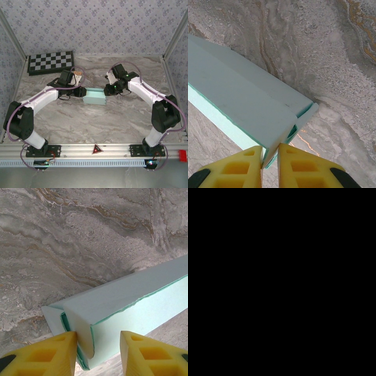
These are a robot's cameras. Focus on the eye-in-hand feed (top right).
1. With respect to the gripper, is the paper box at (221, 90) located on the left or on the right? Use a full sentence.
For alignment with the paper box at (221, 90), the direction of travel is left.
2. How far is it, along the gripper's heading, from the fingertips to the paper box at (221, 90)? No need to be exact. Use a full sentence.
The forward distance from the fingertips along the gripper's pointing direction to the paper box at (221, 90) is 3 centimeters.
